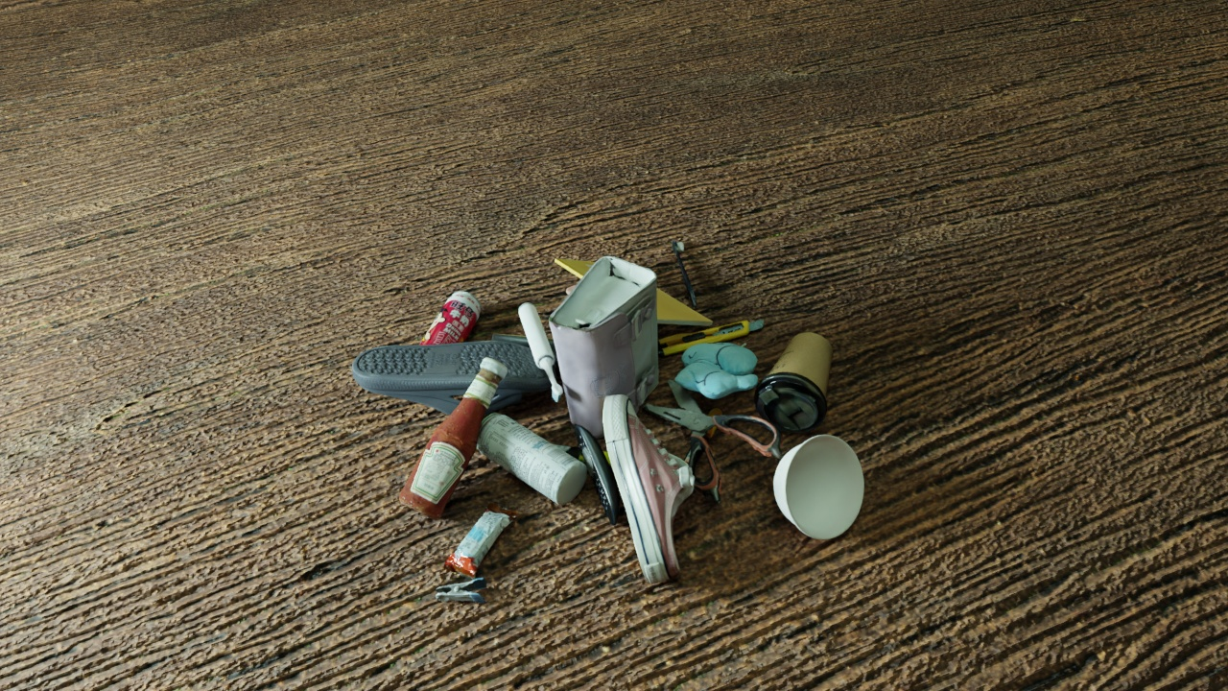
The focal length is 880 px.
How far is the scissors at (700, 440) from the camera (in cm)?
110.1
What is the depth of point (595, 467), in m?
1.056
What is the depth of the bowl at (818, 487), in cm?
102.7
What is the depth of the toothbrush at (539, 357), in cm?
117.9
